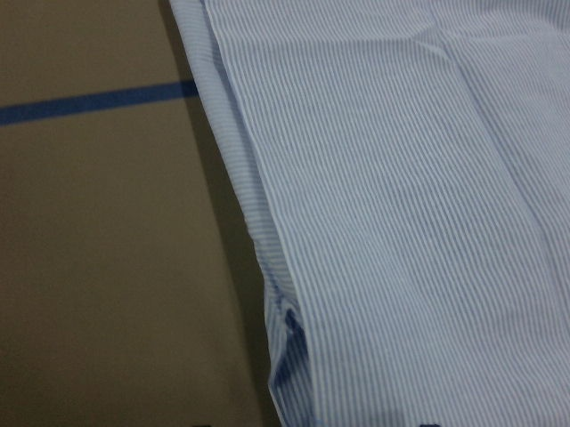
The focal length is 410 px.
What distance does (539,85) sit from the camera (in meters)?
0.241

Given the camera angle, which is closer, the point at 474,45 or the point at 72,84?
the point at 72,84

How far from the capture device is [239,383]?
16.8 centimetres

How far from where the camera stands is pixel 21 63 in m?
0.196

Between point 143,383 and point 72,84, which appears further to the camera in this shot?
point 72,84

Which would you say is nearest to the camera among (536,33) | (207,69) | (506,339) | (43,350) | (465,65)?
(43,350)

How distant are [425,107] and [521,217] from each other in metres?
0.074

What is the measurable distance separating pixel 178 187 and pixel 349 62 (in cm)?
11.1

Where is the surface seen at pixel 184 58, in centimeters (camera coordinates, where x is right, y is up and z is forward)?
(-5.1, 8.0, 21.1)

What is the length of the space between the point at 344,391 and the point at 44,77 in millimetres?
193

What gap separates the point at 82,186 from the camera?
7.19 inches

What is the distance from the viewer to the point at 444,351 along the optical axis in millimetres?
175

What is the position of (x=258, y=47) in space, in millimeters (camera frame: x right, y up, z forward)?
(-14, 86, 212)

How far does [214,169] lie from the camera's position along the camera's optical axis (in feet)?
0.640

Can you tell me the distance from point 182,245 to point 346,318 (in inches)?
3.02

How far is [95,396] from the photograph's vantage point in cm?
15.8

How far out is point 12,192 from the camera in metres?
0.177

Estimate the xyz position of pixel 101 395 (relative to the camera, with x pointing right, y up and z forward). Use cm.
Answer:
(-7.1, -6.9, 15.9)

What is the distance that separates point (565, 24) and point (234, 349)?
28.1 cm

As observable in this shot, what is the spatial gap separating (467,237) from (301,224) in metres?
0.082

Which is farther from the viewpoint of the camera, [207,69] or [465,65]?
[465,65]

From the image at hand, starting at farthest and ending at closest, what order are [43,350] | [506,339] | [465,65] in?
[465,65], [506,339], [43,350]

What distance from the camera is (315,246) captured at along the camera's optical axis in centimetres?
17.5
